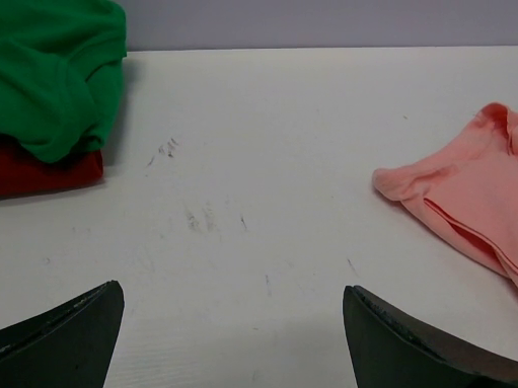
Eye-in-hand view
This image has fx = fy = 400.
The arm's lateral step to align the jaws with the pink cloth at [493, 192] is 204 mm to the right.
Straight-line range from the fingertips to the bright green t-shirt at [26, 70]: 256 mm.
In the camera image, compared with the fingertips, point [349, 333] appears lower.
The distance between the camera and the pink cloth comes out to 320 mm.
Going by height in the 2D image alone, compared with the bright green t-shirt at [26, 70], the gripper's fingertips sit lower.
